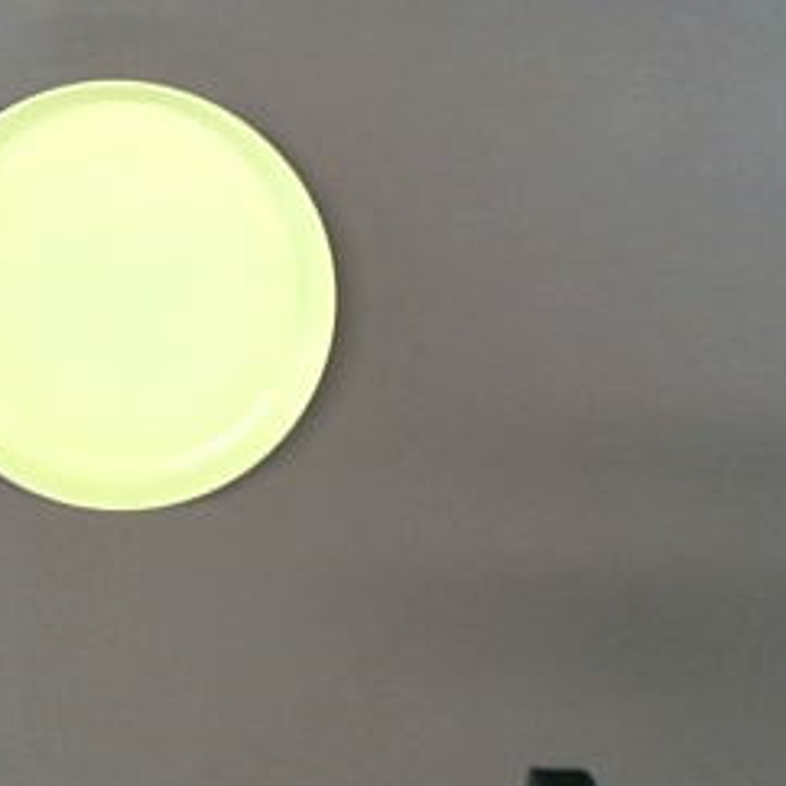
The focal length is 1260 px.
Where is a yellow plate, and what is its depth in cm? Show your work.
Pixel: (118, 254)
Edges: (118, 82), (118, 508)
Size in pixels = 508 - 82 = 426 px
Real size ≈ 18.3 cm
Distance = focal length × real size / size in pixels = 1260 × 18.3 / 426 = 54.1 cm
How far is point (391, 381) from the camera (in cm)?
55.2
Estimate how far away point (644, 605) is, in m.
0.562
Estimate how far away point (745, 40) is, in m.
0.534
